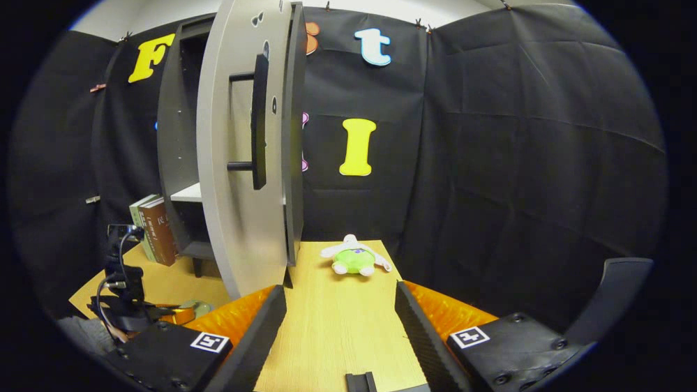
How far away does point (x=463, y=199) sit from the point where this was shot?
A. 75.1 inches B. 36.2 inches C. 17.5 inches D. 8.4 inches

B

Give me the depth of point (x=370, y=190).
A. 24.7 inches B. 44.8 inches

B

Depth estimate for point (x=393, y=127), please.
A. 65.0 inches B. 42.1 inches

B

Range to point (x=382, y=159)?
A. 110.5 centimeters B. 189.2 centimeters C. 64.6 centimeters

A

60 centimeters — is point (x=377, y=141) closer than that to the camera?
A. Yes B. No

B

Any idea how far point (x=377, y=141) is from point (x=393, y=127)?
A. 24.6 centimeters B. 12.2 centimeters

B

